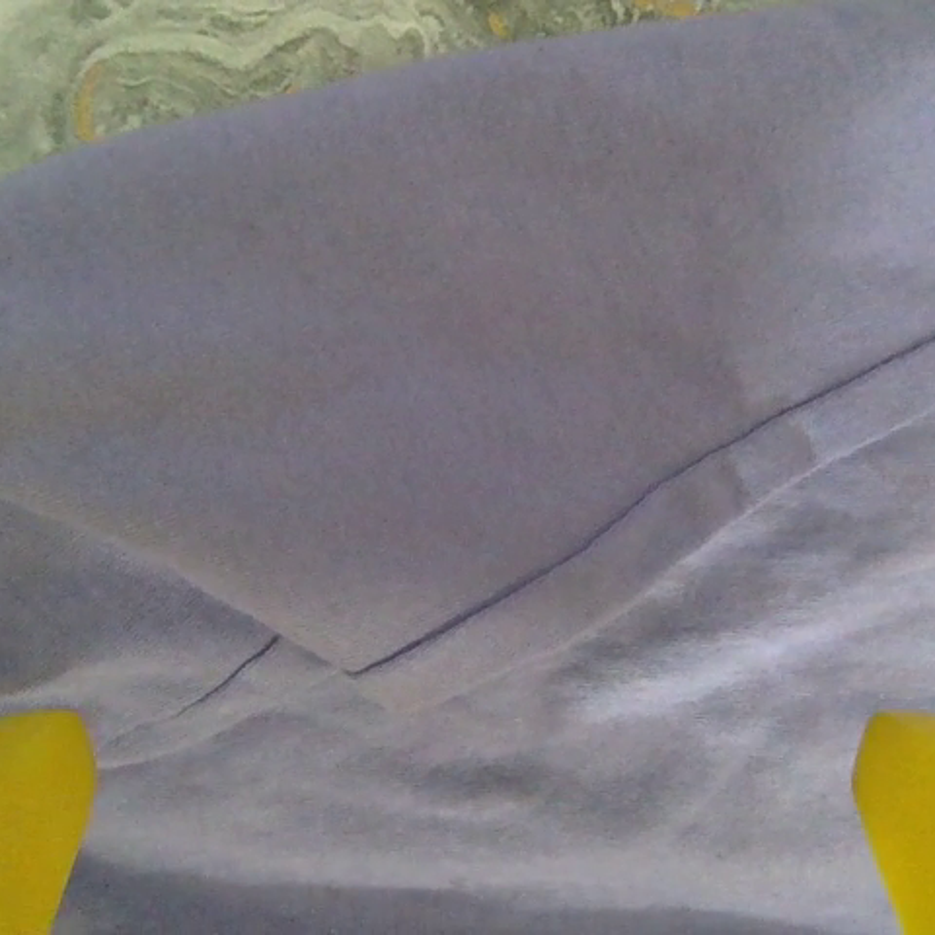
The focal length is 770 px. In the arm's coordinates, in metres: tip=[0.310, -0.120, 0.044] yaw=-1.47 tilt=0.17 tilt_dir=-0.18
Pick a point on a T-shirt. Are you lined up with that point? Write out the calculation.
T-shirt: at (411, 388)
Where the gripper would land: (464, 653)
Offset right in the image ≈ -0.006 m
Offset up in the image ≈ 0.041 m
Image right, in the arm's axes = (cos(yaw), sin(yaw)) = (cos(-1.47), sin(-1.47)) = (0.101, -0.995)
Image up, in the arm's axes = (-sin(yaw), cos(yaw)) = (0.995, 0.101)
Move = offset right · image right + offset up · image up = -0.006 · (0.101, -0.995) + 0.041 · (0.995, 0.101) = (0.040, 0.010) m
Target = tip + move = (0.310, -0.120) + (0.040, 0.010) = (0.350, -0.110) m
Distance to move = √(0.040² + 0.010²) = 0.041 m
Lined up (within 0.02 m)? 0.041 ≥ 0.02, so no
